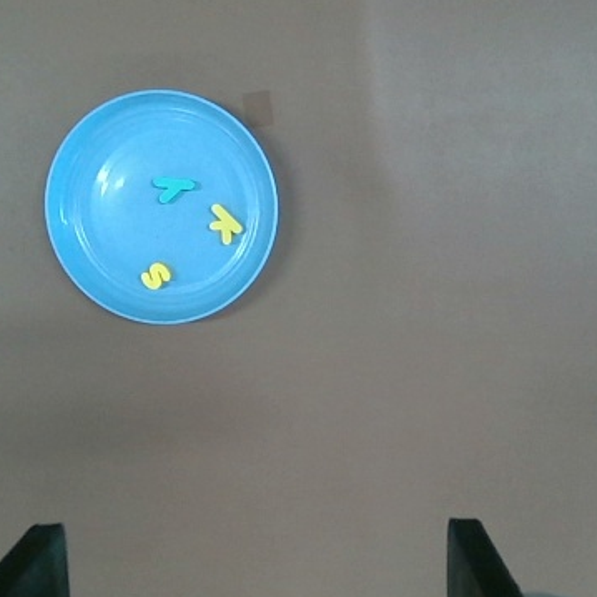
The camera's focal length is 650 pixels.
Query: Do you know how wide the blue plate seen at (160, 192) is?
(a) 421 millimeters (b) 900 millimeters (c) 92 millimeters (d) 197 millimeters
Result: d
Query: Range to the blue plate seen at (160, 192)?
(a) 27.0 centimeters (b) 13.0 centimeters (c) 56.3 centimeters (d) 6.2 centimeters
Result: c
